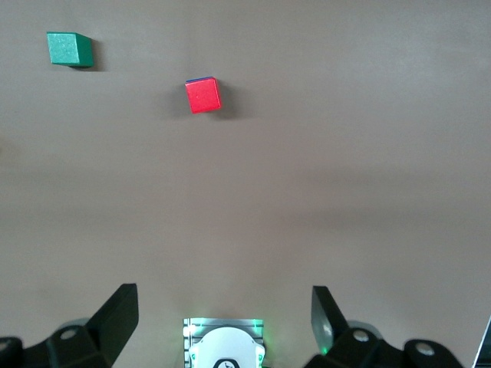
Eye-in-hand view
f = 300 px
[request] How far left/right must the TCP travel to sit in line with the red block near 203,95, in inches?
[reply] 2.4 to the left
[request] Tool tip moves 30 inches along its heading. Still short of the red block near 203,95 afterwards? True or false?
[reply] false
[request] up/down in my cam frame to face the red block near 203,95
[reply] up
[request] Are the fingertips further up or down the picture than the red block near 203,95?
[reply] down
